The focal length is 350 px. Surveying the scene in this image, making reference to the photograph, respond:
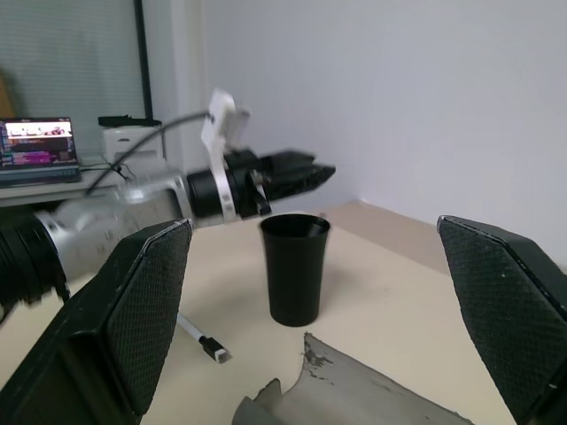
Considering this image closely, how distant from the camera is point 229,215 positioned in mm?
321

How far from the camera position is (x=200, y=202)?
309mm

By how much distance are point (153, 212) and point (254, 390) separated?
180 millimetres

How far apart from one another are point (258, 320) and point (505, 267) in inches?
14.27

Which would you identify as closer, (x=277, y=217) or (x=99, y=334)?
(x=99, y=334)

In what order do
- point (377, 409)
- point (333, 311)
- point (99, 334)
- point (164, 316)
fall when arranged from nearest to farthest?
point (99, 334), point (164, 316), point (377, 409), point (333, 311)

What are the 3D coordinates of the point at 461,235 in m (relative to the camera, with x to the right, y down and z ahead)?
(0.046, 0.006, 0.088)

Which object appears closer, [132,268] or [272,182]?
[132,268]

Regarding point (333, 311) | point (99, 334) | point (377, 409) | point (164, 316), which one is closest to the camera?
point (99, 334)

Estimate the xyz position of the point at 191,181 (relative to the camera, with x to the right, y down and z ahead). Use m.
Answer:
(-0.077, -0.026, 0.310)

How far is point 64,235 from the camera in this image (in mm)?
252

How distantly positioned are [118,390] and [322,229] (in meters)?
0.35

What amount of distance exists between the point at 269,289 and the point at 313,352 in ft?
0.34

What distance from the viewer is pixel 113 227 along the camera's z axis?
0.27 m

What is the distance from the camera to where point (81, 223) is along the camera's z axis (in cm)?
25.9

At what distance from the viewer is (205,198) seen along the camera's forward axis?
1.016ft

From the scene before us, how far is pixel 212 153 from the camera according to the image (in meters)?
0.31

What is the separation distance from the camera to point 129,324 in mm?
64

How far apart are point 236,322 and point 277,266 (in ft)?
0.30

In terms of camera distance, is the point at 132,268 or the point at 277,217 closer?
the point at 132,268

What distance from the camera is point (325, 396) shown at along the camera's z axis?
0.30 meters

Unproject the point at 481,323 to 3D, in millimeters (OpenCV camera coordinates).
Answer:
(46, 26, 79)

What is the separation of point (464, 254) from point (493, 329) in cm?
1.9
